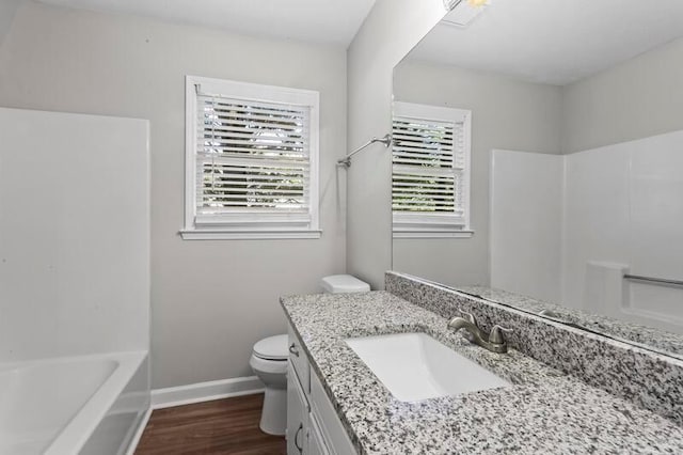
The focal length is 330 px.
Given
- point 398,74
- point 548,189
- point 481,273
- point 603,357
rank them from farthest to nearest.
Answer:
point 398,74, point 481,273, point 548,189, point 603,357

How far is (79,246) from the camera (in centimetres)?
199

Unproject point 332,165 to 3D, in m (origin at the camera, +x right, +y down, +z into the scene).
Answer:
(-0.07, -0.47, 2.51)

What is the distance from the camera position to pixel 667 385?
2.07 ft

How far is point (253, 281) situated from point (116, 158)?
3.75 ft

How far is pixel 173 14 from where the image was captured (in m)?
2.09

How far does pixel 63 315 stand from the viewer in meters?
1.97

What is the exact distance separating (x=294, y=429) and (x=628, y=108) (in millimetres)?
1510

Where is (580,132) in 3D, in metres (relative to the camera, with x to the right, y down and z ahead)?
(0.63, -0.25, 0.87)

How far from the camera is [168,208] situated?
86.0 inches

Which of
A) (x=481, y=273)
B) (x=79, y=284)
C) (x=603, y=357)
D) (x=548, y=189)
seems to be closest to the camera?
(x=603, y=357)

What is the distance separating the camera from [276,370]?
1842 millimetres

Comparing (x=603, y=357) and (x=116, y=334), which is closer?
(x=603, y=357)

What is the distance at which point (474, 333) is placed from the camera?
101cm

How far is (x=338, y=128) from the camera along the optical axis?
2.52 m

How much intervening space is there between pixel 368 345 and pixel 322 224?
1.44 m

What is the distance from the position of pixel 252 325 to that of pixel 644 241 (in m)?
2.17

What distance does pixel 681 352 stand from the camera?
0.67 m

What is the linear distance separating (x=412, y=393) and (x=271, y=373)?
1.08m

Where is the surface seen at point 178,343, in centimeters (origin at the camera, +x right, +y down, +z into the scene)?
(-108, 77, 221)

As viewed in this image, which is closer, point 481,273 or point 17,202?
point 481,273

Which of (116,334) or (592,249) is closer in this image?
(592,249)

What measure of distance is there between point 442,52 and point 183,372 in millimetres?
2388
